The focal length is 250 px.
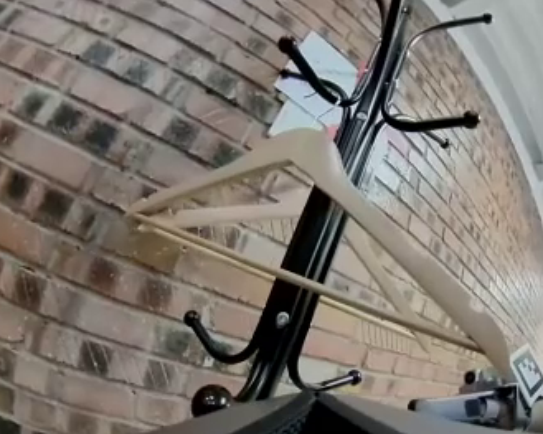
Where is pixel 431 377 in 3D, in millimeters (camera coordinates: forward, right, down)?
(581, 507, 503)

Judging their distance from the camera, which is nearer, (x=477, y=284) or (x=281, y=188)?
(x=281, y=188)

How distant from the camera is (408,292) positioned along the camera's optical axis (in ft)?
1.849

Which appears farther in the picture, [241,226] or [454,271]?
[454,271]

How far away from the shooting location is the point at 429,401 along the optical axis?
178 mm

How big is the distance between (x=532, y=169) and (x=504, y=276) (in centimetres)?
118.7

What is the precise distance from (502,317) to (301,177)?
4.251ft

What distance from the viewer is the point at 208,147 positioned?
417 millimetres

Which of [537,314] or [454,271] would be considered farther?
[537,314]

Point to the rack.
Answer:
(319, 198)

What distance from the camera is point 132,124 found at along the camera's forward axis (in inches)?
14.78

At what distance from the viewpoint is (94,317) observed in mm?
315

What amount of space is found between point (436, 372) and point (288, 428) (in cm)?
85.6

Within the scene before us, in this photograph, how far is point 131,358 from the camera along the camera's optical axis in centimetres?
32.2

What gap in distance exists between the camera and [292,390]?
407mm

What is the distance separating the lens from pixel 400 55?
351 mm

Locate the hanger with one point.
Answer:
(284, 165)

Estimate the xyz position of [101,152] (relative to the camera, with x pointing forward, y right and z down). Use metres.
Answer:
(0.353, -0.253, -0.103)

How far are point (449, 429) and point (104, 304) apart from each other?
41.2cm
